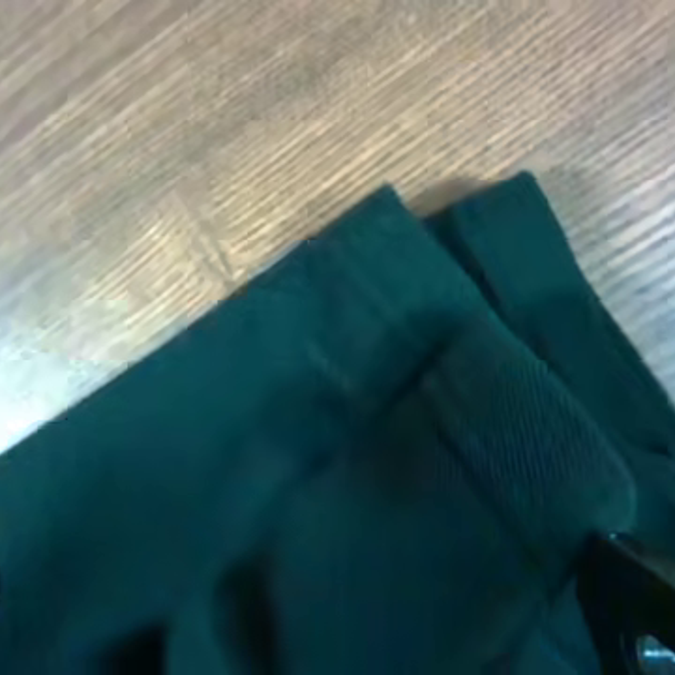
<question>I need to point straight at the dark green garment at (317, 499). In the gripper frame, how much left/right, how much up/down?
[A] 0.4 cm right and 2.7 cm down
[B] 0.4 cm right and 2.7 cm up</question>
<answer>A</answer>
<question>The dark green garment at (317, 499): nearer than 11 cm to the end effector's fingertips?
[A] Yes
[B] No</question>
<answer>A</answer>
